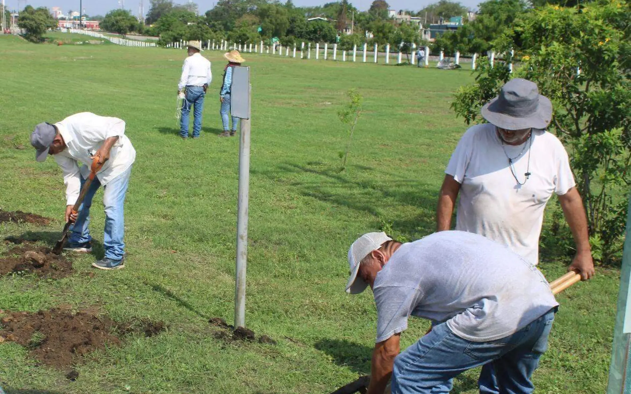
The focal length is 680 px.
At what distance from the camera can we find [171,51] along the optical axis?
61.0 metres

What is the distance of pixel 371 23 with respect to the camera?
7256 centimetres

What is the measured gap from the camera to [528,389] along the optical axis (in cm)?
363

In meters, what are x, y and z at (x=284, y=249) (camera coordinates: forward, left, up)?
(7.52, 0.34, -0.58)

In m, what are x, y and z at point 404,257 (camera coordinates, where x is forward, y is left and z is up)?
(2.97, -0.39, -0.27)

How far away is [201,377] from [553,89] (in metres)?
4.86

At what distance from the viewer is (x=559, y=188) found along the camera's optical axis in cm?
412

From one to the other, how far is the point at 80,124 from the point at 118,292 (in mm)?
1596

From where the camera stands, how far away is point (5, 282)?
5.86 meters

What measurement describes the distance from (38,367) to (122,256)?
213cm

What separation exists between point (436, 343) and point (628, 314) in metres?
0.95

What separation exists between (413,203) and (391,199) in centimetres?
36

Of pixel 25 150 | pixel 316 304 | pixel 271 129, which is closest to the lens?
pixel 316 304

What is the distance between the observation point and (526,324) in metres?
3.02

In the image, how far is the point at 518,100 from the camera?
3.95 meters

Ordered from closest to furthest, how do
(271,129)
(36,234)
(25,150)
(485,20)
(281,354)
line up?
(281,354), (36,234), (25,150), (271,129), (485,20)

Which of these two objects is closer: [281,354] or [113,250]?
[281,354]

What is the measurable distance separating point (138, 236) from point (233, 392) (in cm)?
373

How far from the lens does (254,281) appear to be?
21.4 ft

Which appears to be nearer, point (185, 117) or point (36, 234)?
point (36, 234)

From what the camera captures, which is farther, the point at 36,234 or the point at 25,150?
the point at 25,150

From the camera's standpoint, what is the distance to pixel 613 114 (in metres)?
7.01

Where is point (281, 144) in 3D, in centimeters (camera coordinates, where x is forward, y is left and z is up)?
(1391, 70, 107)
